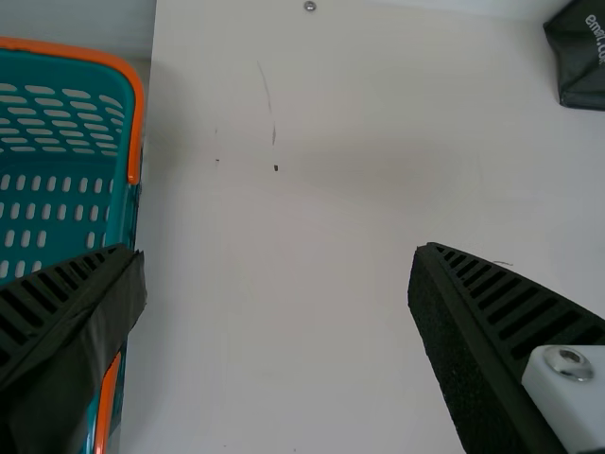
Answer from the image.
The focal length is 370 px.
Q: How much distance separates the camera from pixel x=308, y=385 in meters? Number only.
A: 0.321
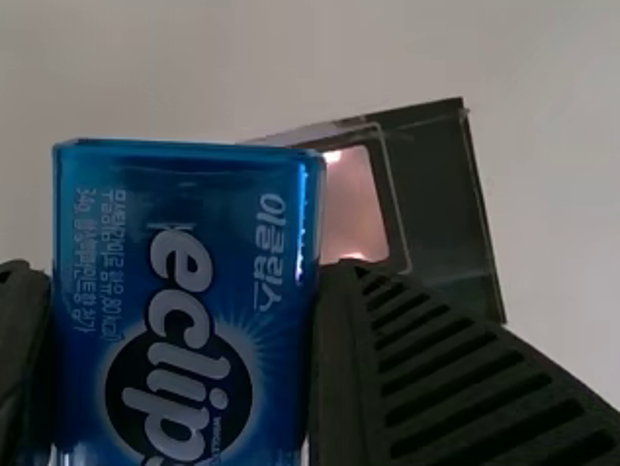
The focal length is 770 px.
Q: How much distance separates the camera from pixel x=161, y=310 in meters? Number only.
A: 0.108
